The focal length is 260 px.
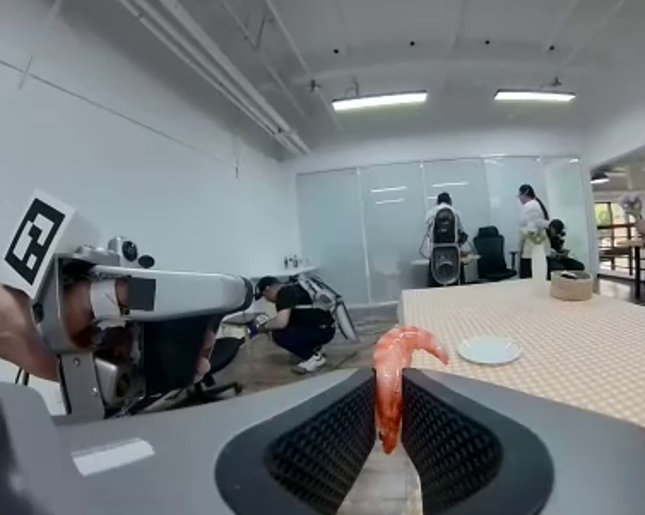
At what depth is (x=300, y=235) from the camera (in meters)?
4.40

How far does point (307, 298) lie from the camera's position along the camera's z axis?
7.069ft

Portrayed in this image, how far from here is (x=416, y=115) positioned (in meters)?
3.81

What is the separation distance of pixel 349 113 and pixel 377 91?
0.66 meters

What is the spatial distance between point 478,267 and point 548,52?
3.56 metres

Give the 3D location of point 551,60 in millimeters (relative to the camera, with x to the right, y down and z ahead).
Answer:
(3151, -2903, 2157)

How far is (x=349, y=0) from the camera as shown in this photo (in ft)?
6.82

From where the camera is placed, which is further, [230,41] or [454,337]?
[230,41]

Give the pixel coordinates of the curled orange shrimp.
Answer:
[399,344]

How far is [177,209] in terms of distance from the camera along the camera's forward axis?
2315 millimetres

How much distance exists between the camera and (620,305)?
1.632ft

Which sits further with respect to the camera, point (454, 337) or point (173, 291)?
point (454, 337)

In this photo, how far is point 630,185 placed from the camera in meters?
3.36

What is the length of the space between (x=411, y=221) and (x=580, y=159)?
353.6 cm

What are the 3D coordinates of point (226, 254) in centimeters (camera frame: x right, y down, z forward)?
(-107.5, -3.1, 294.4)

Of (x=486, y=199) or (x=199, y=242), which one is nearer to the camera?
(x=199, y=242)

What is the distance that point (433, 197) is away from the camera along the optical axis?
12.488ft

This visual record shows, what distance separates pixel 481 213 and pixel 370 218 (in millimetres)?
1853
